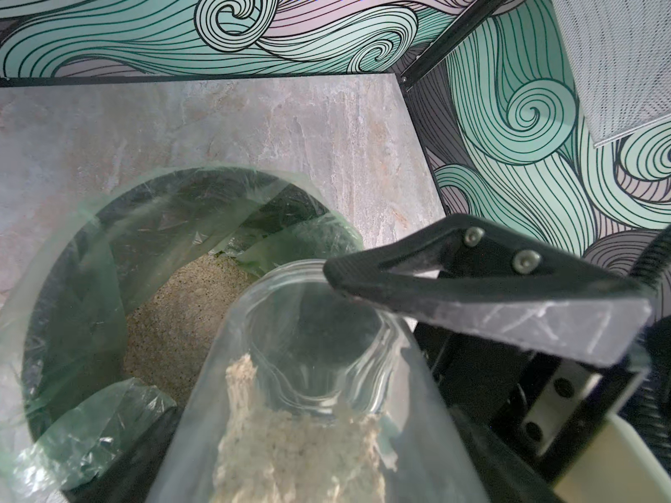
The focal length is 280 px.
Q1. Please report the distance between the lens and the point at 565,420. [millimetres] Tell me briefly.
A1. 109 mm, roughly.

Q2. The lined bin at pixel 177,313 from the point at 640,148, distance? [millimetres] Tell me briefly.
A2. The distance is about 733 mm.

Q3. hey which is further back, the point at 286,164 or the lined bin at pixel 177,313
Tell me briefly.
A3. The more distant is the point at 286,164.

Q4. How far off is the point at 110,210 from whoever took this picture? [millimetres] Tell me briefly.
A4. I'd say 131 mm.

